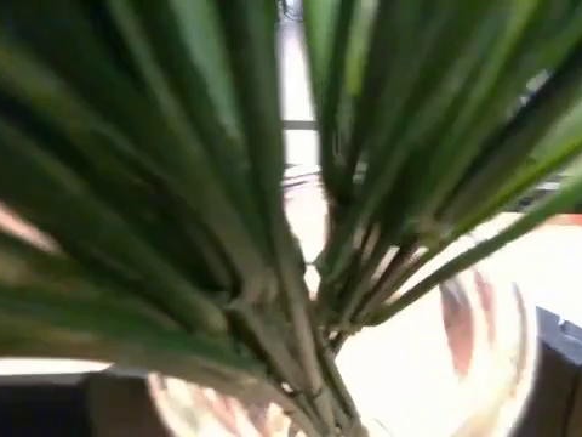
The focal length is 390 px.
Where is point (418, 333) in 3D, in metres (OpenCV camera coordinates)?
(0.062, 0.055, 0.184)

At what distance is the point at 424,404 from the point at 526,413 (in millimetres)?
106

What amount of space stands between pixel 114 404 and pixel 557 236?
247 mm

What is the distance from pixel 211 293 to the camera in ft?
0.225

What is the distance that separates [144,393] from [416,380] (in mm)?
153

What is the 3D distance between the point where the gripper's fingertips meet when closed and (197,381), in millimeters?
60

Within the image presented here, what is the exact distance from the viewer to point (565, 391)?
0.058 m

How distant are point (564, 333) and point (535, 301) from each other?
14.8cm

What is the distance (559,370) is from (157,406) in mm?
60

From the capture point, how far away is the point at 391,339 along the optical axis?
18.4 centimetres

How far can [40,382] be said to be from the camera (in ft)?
0.122

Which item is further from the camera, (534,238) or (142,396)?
(534,238)

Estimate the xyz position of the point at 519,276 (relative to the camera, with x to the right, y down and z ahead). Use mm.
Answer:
(124, 31, 201)

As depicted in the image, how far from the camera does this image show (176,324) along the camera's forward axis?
0.068 metres

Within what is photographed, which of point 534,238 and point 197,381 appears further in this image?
point 534,238

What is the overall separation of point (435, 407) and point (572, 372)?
0.121m

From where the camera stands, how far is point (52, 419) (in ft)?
0.125

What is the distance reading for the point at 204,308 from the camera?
0.224 feet

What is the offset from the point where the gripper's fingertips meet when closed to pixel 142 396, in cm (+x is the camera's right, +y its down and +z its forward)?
(-3.8, 0.2, -6.2)

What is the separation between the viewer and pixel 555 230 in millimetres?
219

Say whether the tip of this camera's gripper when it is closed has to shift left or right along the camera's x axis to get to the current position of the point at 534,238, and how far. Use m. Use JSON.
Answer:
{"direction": "right", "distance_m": 0.120}

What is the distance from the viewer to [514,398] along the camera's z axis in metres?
0.072

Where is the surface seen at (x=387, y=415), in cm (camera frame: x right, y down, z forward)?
(4.1, 8.3, 16.2)
